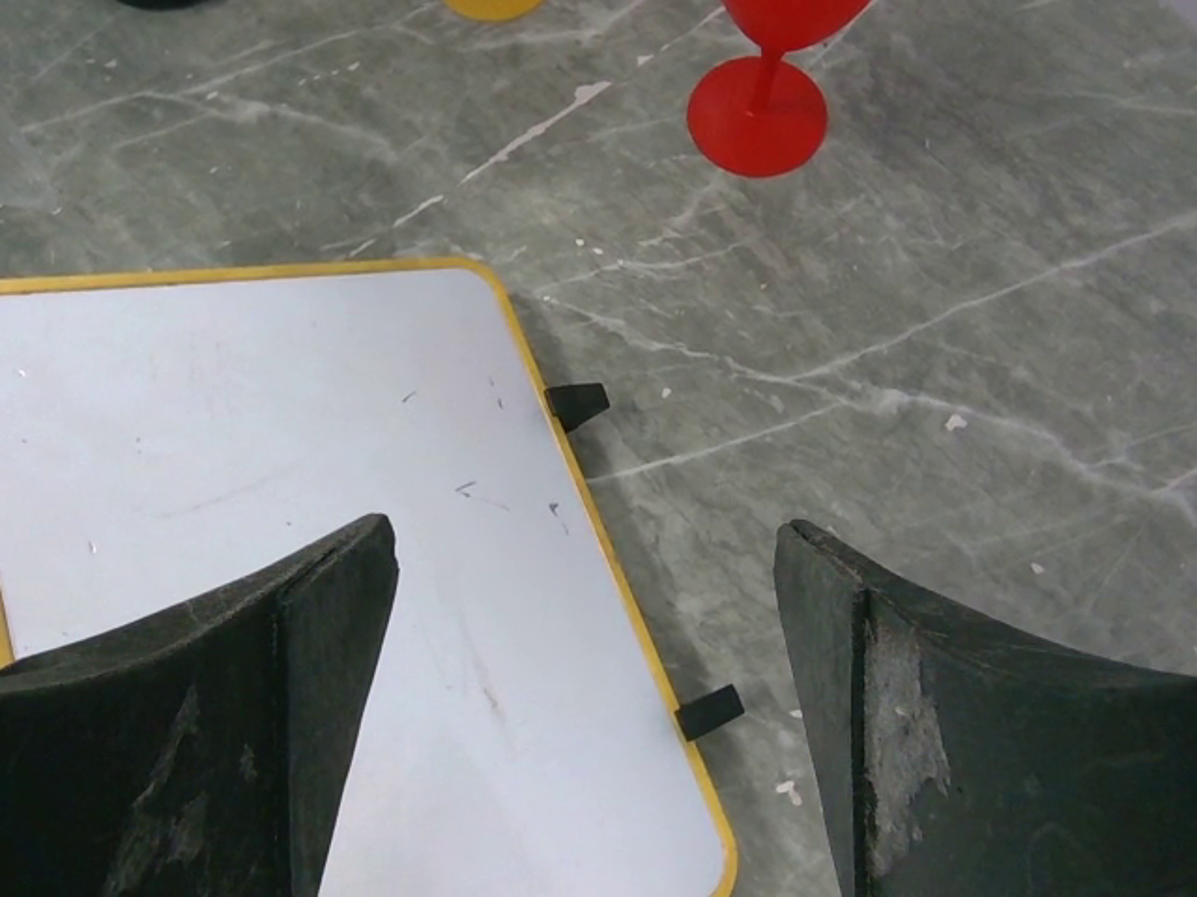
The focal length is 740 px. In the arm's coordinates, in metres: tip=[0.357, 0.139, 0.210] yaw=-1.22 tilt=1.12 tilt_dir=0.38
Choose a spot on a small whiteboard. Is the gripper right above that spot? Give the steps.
Small whiteboard: at (201, 421)
Spot straight below the gripper: (623, 578)
Offset right in the image ≈ -0.149 m
Offset up in the image ≈ 0.049 m
Image right, in the arm's axes = (cos(yaw), sin(yaw)) = (cos(-1.22), sin(-1.22)) = (0.344, -0.939)
Image up, in the arm's axes = (-sin(yaw), cos(yaw)) = (0.939, 0.344)
Move = offset right × image right + offset up × image up = -0.149 × (0.344, -0.939) + 0.049 × (0.939, 0.344) = (-0.005, 0.157) m
Target = tip + move = (0.357, 0.139) + (-0.005, 0.157) = (0.352, 0.296) m
Length of the move = √((-0.005)² + 0.157²) = 0.157 m
Lined up (within 0.02 m)? 0.157 ≥ 0.02, so no
